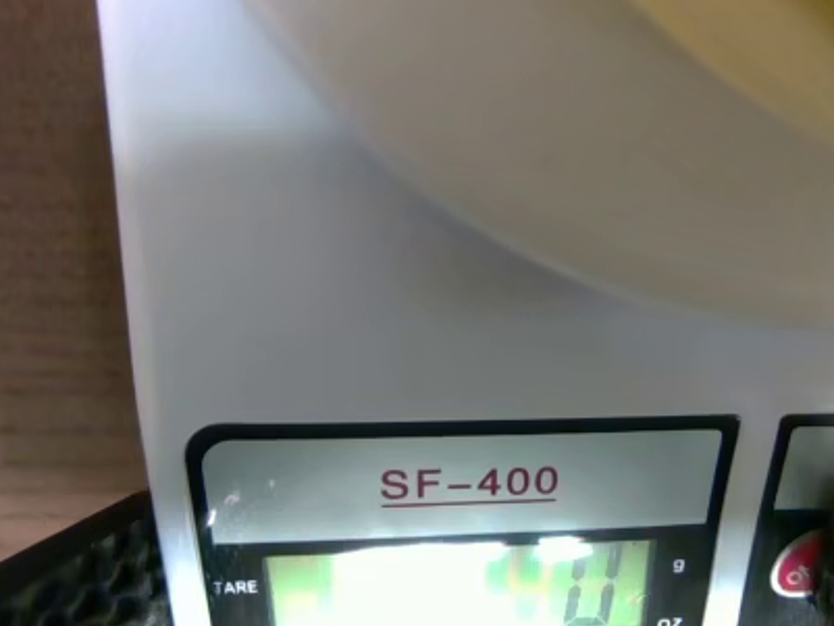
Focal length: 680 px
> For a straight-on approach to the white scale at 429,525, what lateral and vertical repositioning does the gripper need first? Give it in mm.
10 left and 9 up
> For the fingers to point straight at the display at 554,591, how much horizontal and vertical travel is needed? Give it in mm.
6 right and 4 down
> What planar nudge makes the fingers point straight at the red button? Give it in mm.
40 right and 3 down
